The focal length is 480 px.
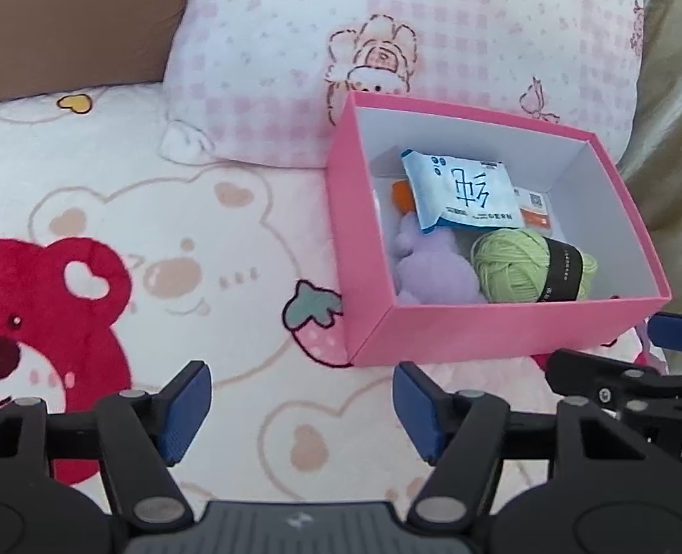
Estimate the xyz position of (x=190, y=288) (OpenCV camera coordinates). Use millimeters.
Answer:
(-120, 10, 373)

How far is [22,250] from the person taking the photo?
34.0 centimetres

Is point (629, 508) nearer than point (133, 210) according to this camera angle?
Yes

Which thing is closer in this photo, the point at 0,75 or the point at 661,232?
the point at 0,75

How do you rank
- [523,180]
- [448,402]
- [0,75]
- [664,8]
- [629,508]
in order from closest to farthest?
[629,508] < [448,402] < [0,75] < [523,180] < [664,8]

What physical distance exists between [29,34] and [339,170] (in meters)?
0.330

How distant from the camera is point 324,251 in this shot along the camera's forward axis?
0.421 m

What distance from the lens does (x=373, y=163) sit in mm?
461

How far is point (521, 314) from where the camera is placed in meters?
0.323

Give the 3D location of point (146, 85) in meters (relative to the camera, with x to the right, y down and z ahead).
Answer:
(-0.206, -0.207, 0.456)

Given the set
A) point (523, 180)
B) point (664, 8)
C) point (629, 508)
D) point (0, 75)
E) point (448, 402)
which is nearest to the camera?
point (629, 508)

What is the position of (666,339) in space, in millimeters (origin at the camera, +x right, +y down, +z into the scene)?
(156, 31, 189)

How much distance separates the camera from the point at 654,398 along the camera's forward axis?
0.128 meters

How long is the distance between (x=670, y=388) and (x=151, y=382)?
1.048 ft

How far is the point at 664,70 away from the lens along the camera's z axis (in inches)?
24.83

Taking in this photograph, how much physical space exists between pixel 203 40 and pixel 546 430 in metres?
0.417

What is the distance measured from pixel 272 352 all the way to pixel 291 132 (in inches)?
7.99

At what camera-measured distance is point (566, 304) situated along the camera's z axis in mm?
320

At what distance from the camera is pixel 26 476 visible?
2.32 inches

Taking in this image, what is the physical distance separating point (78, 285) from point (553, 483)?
0.371m

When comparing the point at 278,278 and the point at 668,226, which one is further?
the point at 668,226

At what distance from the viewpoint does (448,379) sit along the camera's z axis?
15.38 inches

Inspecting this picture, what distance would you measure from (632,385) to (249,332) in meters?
0.286
